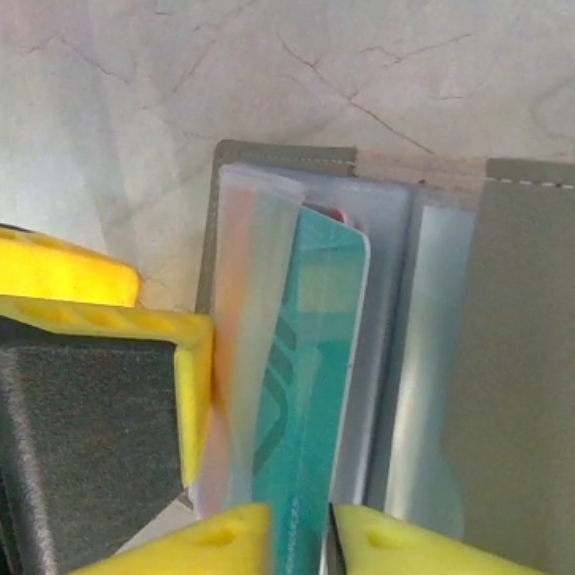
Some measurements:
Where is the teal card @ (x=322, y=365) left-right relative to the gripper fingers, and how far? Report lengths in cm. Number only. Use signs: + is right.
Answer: 0.4
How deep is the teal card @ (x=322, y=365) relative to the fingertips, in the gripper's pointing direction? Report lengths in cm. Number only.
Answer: 2.6
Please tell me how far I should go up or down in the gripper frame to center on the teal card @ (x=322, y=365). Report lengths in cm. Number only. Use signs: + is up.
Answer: 1.4
